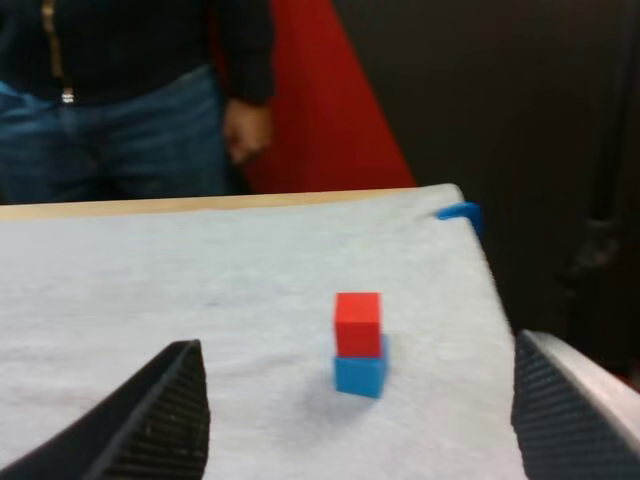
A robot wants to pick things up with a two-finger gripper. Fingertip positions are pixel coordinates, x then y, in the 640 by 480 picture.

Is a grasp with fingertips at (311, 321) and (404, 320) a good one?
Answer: Yes

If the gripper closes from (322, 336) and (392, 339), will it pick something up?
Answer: Yes

